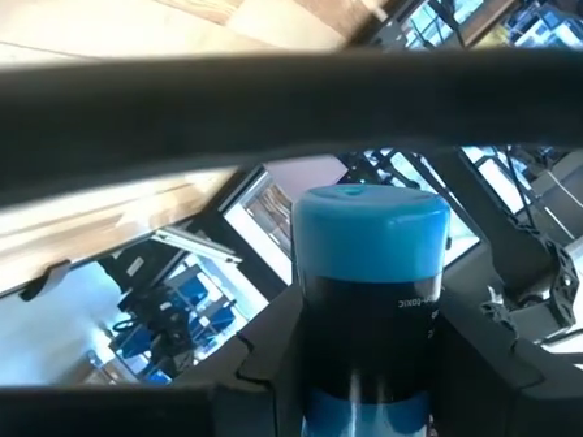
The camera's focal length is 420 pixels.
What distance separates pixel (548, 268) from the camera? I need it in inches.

18.6 in

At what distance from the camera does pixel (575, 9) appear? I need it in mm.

3409 mm

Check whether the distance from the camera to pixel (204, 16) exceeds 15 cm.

Yes

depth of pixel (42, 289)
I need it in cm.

46.2 cm

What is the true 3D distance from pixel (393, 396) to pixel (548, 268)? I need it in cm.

48.7 cm

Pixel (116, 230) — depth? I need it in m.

0.514 m

